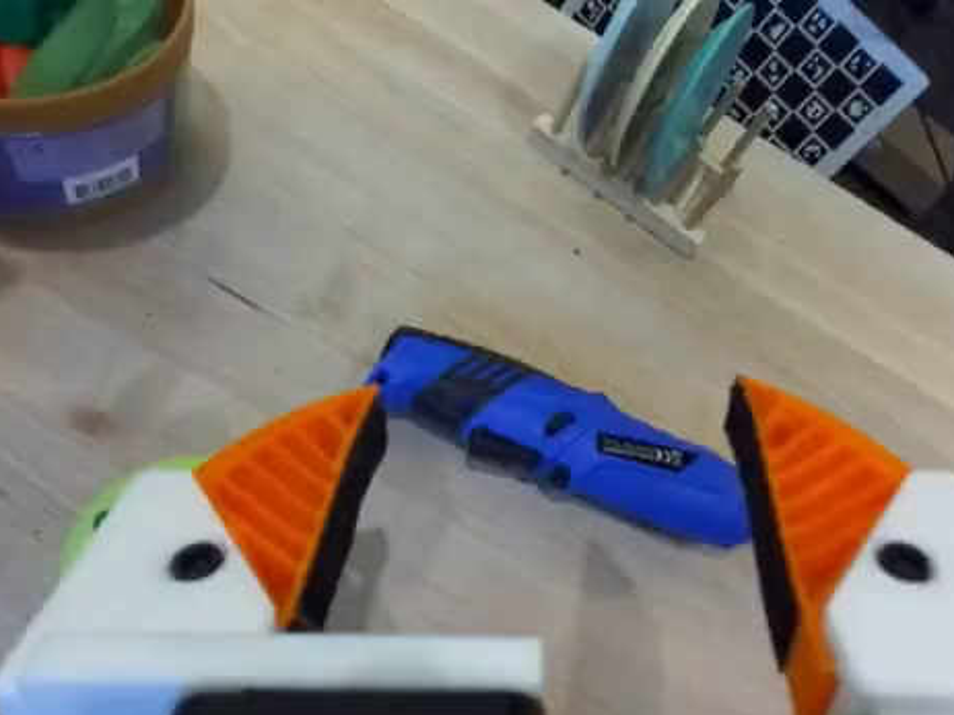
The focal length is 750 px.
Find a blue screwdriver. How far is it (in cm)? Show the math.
Pixel: (553, 437)
Edge pixels: (546, 488), (584, 391)
Apparent size = √((584 − 546)² + (488 − 391)²) = 104 px
True size ≈ 5.1 cm
Distance from the camera = focal length × true size / apparent size = 750 × 5.1 / 104 = 36.8 cm
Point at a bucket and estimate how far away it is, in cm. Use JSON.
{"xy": [38, 157], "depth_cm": 29.3}
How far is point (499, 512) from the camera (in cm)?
36.6
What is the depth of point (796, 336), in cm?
47.8
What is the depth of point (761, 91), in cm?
139.4
